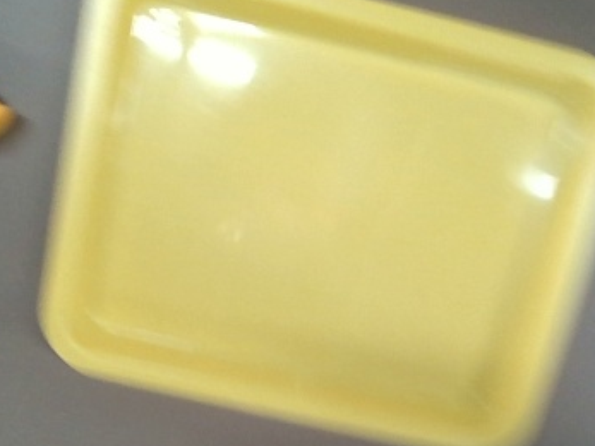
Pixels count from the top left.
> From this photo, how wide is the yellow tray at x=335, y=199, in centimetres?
35.0cm
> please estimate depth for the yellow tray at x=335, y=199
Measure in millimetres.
434mm
